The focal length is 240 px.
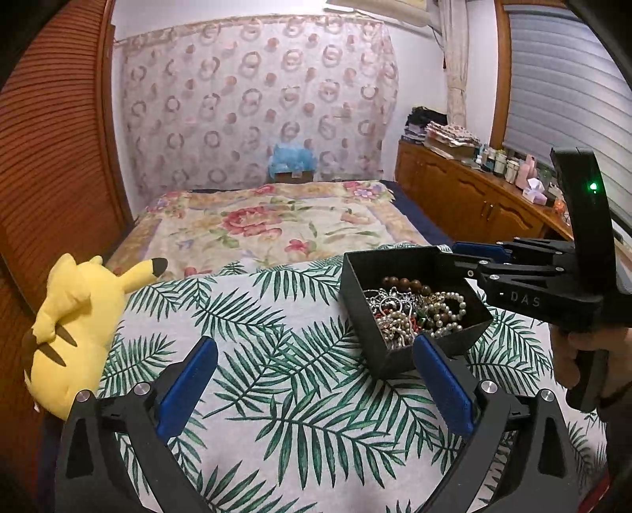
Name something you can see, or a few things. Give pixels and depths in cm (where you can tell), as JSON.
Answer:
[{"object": "palm-leaf cloth", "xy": [257, 324], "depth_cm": 25.7}, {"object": "flowered bedspread", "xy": [269, 225], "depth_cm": 100.4}, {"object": "black open box", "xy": [356, 284], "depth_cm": 23.6}, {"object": "yellow plush toy", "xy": [75, 316]}]

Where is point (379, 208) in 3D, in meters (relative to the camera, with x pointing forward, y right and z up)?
(1.203, 0.329, 0.313)

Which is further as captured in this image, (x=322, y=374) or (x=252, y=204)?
(x=252, y=204)

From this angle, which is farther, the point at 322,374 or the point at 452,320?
the point at 452,320

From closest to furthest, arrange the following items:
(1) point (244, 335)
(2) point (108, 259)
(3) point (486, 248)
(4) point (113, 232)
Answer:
(3) point (486, 248)
(1) point (244, 335)
(2) point (108, 259)
(4) point (113, 232)

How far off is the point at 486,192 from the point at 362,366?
146.8 cm

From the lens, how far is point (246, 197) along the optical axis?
1.23m

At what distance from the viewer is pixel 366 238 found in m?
0.94

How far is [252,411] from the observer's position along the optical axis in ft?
0.59

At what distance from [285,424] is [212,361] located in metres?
0.12

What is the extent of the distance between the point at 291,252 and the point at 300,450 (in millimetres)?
724

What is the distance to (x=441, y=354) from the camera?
0.287 ft

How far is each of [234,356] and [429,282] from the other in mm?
255

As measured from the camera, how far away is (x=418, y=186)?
1844mm

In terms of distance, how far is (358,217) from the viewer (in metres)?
1.09

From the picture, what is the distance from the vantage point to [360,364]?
22.3cm

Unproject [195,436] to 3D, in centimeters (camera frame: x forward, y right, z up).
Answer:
(15.3, -10.4, -14.5)

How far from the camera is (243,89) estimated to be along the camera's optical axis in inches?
56.53
